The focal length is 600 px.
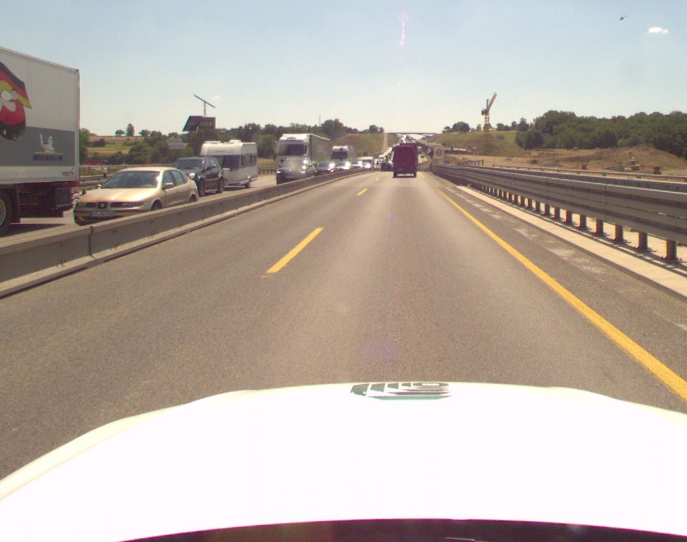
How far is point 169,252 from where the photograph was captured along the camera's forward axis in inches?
416

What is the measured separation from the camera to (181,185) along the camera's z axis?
50.5ft

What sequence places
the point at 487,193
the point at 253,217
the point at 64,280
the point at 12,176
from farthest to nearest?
the point at 487,193 > the point at 253,217 > the point at 12,176 > the point at 64,280

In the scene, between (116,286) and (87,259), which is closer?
(116,286)

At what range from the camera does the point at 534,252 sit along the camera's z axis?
962 centimetres

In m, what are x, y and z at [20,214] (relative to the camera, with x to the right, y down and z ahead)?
(-7.02, -1.30, 13.81)

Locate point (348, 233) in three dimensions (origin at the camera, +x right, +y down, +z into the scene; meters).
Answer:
(0.14, -0.80, 12.67)

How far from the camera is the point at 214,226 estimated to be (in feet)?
47.2

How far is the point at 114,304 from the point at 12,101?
856 centimetres

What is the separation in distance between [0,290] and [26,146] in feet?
25.0

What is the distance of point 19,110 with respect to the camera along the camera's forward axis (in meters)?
13.3

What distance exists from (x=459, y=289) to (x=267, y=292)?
88.4 inches

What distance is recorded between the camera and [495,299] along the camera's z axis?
6.56 metres

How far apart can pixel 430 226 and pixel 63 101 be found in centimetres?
946

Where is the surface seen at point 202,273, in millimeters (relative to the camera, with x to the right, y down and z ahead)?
(-1893, -11, 8550)

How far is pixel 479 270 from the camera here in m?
8.19

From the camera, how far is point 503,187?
19.7 meters

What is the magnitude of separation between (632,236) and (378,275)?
5388mm

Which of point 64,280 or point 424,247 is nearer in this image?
point 64,280

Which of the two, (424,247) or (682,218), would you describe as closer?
(682,218)

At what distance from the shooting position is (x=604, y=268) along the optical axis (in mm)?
8193

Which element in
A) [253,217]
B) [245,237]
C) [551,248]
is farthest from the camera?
[253,217]

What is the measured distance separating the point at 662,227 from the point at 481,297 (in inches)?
124
